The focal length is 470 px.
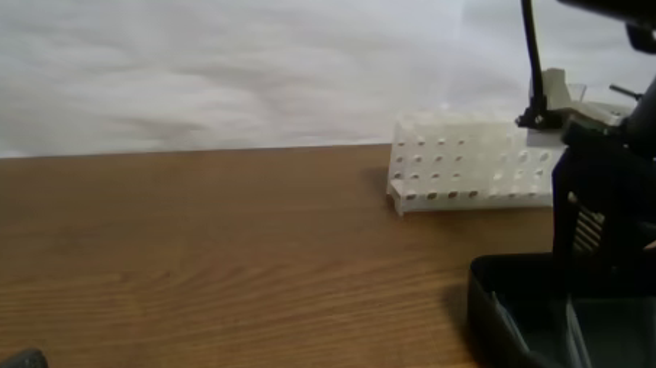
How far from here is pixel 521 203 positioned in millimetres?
523

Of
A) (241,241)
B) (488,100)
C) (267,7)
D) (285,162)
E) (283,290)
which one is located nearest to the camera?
(283,290)

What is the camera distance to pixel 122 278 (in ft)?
1.236

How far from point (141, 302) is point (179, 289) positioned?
0.103 ft

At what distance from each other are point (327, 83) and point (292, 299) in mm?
329

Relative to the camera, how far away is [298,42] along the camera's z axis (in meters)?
0.581

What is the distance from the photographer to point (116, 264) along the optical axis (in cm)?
39.4

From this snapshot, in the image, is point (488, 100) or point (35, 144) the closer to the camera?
point (35, 144)

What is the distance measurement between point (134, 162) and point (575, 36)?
1.938ft

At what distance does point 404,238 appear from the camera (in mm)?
458

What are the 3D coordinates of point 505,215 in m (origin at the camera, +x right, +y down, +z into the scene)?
(0.183, 0.033, 0.510)

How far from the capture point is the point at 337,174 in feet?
1.882

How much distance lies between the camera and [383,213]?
1.639 feet

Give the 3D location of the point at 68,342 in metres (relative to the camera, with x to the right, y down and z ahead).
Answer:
(-0.184, 0.113, 0.310)

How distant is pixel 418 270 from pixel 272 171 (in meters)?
0.235

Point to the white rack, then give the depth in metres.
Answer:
(459, 164), 0.490 metres

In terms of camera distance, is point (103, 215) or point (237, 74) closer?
point (103, 215)

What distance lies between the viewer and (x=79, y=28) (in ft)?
1.702
